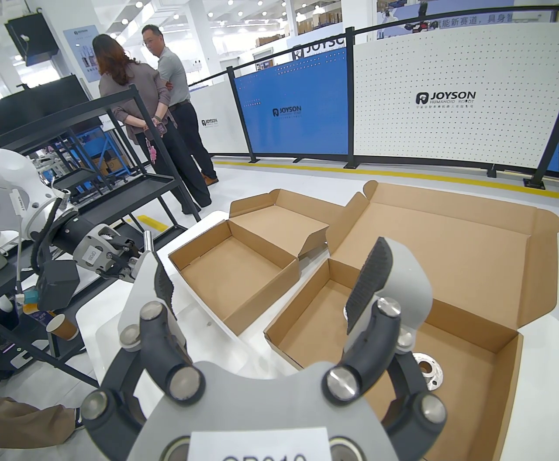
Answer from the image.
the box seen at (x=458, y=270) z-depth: 0.342 metres.
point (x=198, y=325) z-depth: 0.461 metres.
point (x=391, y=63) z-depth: 1.515 metres.
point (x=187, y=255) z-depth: 0.622 metres.
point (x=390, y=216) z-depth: 0.481 metres.
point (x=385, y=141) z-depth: 1.814 metres.
